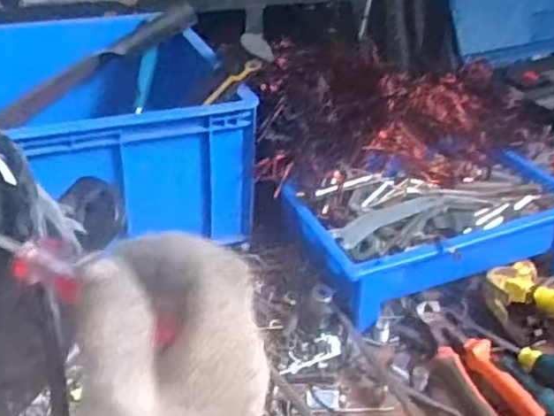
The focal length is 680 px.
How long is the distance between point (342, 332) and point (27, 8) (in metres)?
0.699

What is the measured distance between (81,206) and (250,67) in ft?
0.824

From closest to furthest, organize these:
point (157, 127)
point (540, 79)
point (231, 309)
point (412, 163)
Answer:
point (231, 309) → point (157, 127) → point (412, 163) → point (540, 79)

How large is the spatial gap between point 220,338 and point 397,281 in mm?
467

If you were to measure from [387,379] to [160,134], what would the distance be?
1.061 ft

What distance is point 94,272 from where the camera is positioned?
248 millimetres

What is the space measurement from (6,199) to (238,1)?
2.678 feet

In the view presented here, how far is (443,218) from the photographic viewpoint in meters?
0.721

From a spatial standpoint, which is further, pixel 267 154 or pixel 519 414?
pixel 267 154

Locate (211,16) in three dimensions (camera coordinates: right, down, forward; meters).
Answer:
(-0.109, -0.318, 1.138)

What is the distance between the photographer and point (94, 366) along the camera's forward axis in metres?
0.248

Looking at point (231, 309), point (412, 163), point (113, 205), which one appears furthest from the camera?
point (412, 163)

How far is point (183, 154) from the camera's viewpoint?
2.322ft

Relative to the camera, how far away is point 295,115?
74.1cm

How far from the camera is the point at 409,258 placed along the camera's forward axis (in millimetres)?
659

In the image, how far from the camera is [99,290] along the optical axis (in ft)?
0.816

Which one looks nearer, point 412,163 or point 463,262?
point 463,262

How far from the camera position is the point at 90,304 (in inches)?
9.82

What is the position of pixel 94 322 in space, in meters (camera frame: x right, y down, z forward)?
(-0.066, 0.042, 0.250)

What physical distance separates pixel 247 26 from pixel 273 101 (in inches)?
17.71

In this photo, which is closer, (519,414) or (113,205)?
(113,205)

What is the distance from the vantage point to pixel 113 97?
0.936m

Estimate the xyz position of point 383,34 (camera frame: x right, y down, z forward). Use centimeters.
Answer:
(21.2, -34.5, 136.3)
